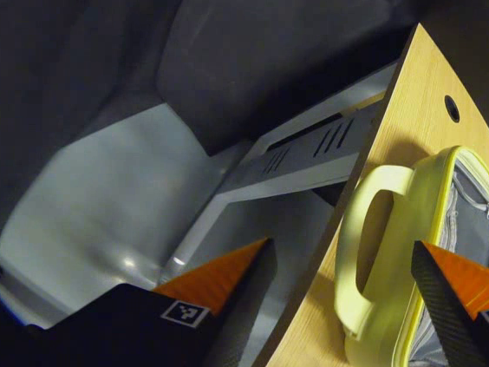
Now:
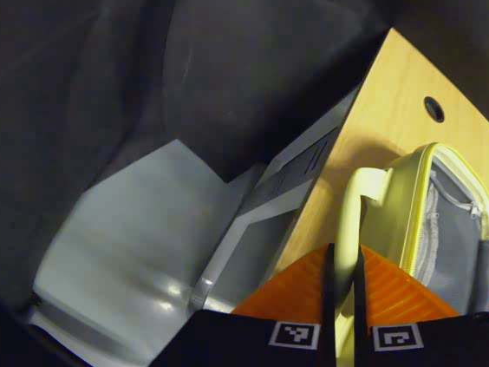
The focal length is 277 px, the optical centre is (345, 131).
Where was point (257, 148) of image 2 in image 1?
[249, 125]
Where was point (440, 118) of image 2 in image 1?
[456, 118]
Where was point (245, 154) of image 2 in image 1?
[235, 128]
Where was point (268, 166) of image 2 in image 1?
[254, 143]
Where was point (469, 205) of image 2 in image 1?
[485, 206]
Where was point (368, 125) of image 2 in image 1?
[403, 119]
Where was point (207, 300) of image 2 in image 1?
hidden
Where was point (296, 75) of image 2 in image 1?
[311, 53]
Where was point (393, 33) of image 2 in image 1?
[420, 28]
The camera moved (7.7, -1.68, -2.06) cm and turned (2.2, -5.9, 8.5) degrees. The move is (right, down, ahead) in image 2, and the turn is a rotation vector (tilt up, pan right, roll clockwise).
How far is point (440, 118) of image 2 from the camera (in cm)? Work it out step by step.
Match in image 1: (456, 118)
Lens distortion: too large to triangulate
Estimated depth ~ 50.9 cm
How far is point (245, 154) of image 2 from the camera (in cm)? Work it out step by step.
Match in image 1: (235, 128)
Lens distortion: too large to triangulate
Estimated depth ~ 87.4 cm
